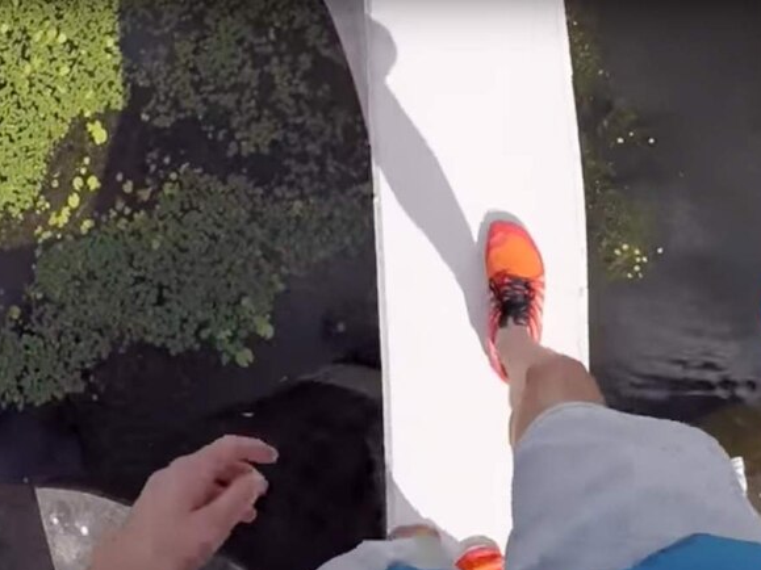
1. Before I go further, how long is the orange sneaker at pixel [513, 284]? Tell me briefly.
28 centimetres.
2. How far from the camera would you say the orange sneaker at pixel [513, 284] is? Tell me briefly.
Around 267 centimetres.
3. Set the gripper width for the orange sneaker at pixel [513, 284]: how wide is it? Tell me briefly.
roughly 10 centimetres
